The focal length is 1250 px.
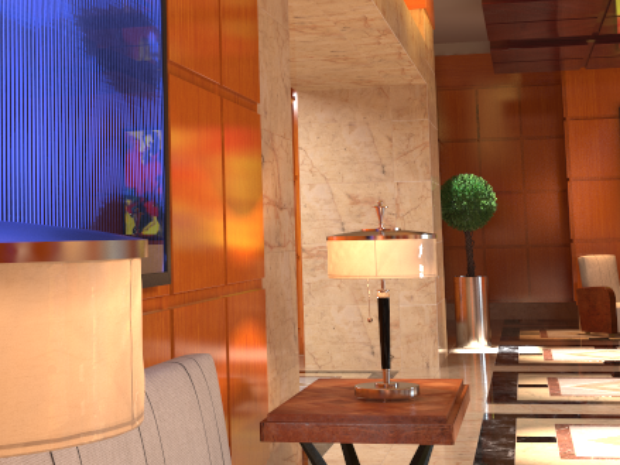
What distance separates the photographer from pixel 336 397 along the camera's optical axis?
17.5 feet

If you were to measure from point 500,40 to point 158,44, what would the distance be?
1042cm

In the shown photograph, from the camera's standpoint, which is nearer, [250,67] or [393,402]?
[393,402]

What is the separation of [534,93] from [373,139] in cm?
719

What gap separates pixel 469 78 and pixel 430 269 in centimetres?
1436

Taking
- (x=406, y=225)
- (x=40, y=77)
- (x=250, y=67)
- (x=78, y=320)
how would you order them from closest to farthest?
1. (x=78, y=320)
2. (x=40, y=77)
3. (x=250, y=67)
4. (x=406, y=225)

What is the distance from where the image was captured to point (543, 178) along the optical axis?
18968 mm

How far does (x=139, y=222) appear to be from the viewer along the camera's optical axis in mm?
3713

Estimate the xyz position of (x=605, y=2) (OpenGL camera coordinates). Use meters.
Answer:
(2.66, 2.08, -11.34)

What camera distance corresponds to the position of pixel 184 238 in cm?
442

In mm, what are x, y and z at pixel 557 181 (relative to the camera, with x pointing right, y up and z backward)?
(3651, 776, -18933)

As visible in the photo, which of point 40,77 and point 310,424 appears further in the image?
point 310,424

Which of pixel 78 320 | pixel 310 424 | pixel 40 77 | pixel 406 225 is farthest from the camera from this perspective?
pixel 406 225

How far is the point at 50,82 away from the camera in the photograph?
300 centimetres

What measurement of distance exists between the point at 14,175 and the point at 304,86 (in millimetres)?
9561

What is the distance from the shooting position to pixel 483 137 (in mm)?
19112

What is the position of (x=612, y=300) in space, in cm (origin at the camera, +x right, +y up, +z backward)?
(362, -78, -1558)

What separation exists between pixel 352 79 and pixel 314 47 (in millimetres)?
2161

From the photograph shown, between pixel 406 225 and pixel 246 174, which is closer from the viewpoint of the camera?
pixel 246 174

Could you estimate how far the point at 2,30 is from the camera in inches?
107

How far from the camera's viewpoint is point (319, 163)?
12.5 m

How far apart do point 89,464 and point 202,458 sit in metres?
0.81

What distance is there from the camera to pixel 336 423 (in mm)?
4823
